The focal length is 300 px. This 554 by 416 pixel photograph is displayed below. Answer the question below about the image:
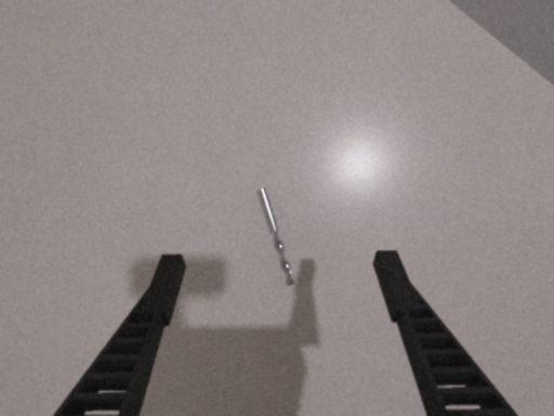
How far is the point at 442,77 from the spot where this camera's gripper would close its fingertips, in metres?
0.23

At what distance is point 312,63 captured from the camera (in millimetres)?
263

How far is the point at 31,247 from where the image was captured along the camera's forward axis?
268mm

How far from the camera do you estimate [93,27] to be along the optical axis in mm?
268

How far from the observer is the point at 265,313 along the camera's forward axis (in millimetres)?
263

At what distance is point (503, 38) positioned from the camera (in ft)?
3.23

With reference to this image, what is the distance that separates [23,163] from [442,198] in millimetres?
371

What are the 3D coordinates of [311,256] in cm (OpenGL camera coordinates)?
(3.0, -4.2, -26.2)

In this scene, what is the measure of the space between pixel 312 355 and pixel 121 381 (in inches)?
7.44

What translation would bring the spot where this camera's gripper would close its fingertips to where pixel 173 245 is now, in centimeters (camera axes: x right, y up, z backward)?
(-9.2, -0.7, -11.3)

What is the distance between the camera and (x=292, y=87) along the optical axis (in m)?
0.26

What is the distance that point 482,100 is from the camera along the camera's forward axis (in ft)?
0.85

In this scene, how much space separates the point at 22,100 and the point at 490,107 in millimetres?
412

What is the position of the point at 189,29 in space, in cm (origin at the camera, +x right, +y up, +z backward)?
(-7.7, 15.7, -26.6)

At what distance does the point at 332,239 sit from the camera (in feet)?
0.86

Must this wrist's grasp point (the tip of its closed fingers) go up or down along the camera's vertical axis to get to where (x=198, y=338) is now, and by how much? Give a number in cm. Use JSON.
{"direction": "down", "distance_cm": 8.9}

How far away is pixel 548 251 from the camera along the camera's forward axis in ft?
0.84

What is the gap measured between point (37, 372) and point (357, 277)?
0.30 metres

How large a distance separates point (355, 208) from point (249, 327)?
13.9 centimetres

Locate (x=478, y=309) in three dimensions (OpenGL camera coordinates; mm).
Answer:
(173, -87, -258)

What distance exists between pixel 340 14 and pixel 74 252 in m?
0.32

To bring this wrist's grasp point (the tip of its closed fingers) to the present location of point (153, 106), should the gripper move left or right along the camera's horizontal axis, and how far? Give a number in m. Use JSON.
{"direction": "left", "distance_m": 0.111}
